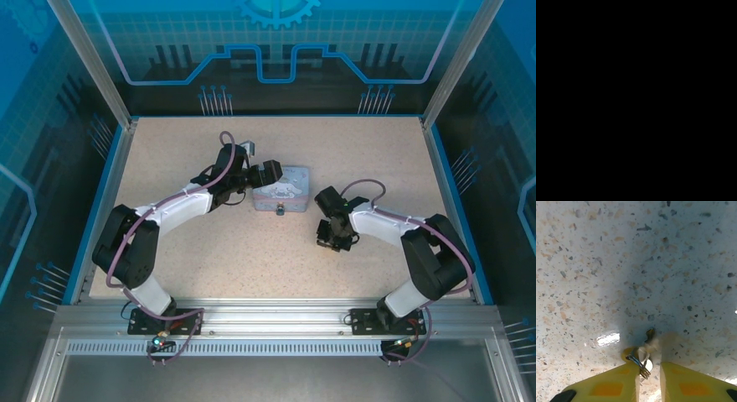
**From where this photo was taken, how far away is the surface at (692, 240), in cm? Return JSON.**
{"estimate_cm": 6.7}

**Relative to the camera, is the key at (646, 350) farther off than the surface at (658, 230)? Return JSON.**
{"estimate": true}

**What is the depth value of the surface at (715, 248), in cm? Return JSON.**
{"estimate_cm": 6.6}

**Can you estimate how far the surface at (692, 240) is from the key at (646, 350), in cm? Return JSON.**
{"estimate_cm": 5.6}

